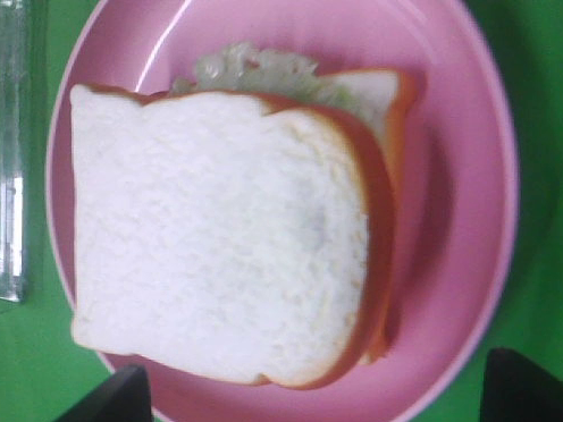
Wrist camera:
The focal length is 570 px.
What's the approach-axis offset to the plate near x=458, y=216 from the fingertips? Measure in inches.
Something like 3.7 inches.
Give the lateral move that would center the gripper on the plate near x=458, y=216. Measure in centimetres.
5.7 centimetres to the right to line up with the plate near x=458, y=216.
